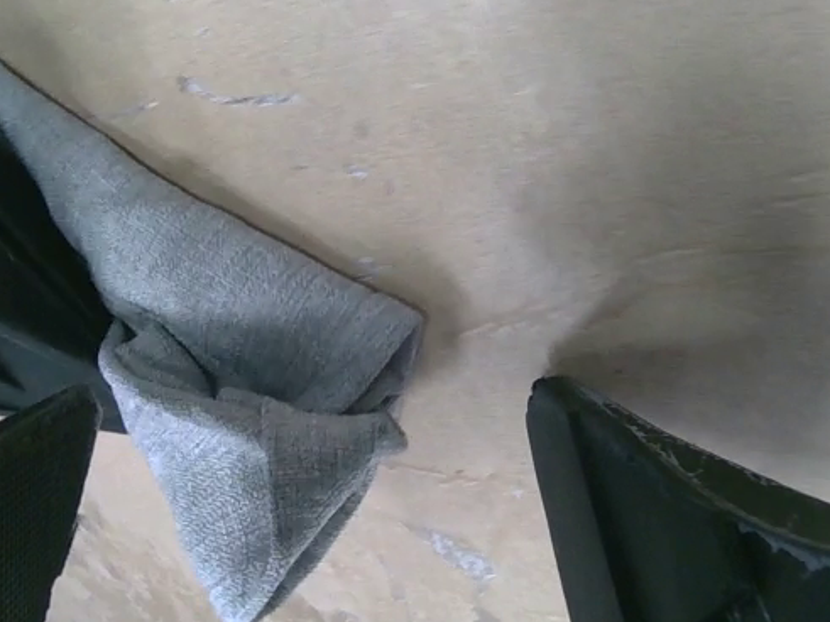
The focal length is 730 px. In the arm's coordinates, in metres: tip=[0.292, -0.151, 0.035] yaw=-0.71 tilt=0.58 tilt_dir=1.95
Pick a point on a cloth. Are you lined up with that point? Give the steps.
Cloth: at (259, 352)
Spot straight below the gripper: (324, 396)
Error right in the image ≈ -0.021 m
Error up in the image ≈ -0.002 m
Image right, in the arm's axes = (cos(yaw), sin(yaw)) = (cos(-0.71), sin(-0.71)) = (0.758, -0.652)
Image up, in the arm's axes = (-sin(yaw), cos(yaw)) = (0.652, 0.758)
Move = error right × image right + error up × image up = -0.021 × (0.758, -0.652) + (-0.002) × (0.652, 0.758) = (-0.017, 0.012) m
Target = tip + move = (0.292, -0.151) + (-0.017, 0.012) = (0.275, -0.139) m
Length of the move = √((-0.017)² + 0.012²) = 0.021 m
Lined up (within 0.02 m)? 0.021 ≥ 0.02, so no
